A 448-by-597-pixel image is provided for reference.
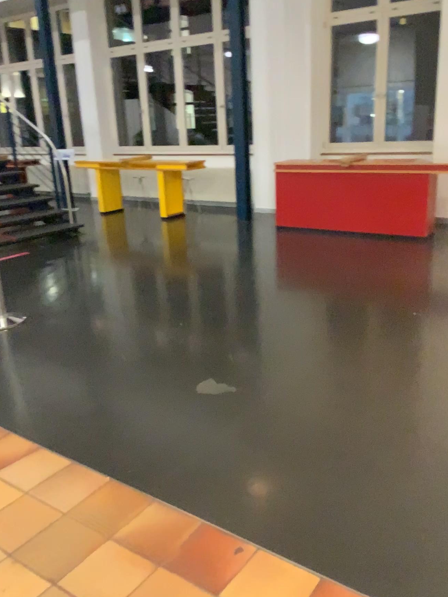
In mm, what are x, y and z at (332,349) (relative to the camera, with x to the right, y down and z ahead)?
(710, 335, 3576)

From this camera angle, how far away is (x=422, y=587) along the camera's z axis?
1752mm

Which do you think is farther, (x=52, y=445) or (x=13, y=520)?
(x=52, y=445)

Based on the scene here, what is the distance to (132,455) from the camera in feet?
8.30

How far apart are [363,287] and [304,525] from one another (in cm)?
300

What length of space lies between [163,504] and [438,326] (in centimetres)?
247

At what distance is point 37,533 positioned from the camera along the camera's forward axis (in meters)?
2.08

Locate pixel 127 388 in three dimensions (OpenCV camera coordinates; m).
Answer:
(-0.55, 0.52, 3.17)

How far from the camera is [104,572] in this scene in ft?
6.17

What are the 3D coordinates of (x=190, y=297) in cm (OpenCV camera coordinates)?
(-29, 0, 466)

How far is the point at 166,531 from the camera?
206 centimetres

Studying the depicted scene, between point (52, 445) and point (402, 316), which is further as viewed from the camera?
point (402, 316)

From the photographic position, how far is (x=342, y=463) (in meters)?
2.39

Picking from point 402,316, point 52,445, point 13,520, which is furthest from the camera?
point 402,316

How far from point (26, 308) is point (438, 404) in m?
3.32

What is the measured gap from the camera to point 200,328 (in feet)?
13.1

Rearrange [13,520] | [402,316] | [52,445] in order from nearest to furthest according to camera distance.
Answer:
[13,520] < [52,445] < [402,316]

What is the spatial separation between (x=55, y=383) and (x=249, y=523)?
168 cm

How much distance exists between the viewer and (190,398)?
9.89 feet

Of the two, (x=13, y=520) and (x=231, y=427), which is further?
(x=231, y=427)

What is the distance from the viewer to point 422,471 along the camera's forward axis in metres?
2.31

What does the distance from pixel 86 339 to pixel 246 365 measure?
4.06 feet

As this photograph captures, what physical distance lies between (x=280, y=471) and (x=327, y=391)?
79 cm
